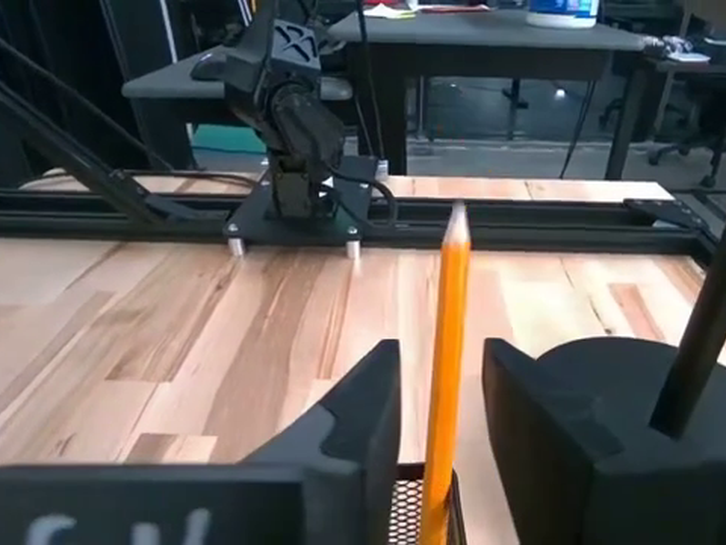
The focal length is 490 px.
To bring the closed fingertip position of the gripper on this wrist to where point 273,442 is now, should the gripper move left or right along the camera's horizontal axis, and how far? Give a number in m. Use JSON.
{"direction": "left", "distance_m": 0.031}

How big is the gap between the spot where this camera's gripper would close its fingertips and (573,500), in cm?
4.9

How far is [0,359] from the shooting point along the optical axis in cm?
34.3

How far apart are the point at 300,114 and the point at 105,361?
0.23m

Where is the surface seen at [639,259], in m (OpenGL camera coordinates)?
(0.251, 0.012, -0.428)

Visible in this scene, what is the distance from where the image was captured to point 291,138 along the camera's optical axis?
40.7 centimetres

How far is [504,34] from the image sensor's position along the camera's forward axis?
732 millimetres

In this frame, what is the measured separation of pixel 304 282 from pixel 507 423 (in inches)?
13.26

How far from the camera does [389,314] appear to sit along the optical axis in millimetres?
372

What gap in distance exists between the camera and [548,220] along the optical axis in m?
0.48

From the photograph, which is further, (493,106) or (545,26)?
(493,106)

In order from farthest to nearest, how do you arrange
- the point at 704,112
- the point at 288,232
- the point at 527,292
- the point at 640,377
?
the point at 704,112 → the point at 288,232 → the point at 527,292 → the point at 640,377

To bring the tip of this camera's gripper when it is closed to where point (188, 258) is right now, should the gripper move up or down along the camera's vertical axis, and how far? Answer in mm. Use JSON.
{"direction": "up", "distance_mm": 32}

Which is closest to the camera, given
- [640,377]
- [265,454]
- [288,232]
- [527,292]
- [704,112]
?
[265,454]

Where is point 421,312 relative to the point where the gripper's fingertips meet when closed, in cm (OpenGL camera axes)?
(2.6, -1.2, -26.5)

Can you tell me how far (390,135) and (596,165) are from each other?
2506 millimetres

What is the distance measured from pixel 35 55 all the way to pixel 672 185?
3189 millimetres

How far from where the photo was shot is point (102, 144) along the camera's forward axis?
252.0cm

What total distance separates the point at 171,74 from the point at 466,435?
2.724 ft

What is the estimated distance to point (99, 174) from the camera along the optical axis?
45.1cm

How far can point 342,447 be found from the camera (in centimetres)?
6.1

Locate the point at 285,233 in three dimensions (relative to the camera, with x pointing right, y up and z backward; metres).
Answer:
(-0.067, 0.034, -0.440)

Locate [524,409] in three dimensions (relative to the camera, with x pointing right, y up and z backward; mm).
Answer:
(26, -22, -76)

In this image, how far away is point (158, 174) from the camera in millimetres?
638

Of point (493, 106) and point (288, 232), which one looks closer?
point (288, 232)

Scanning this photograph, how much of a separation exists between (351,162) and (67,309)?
322 mm

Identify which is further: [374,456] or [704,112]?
[704,112]
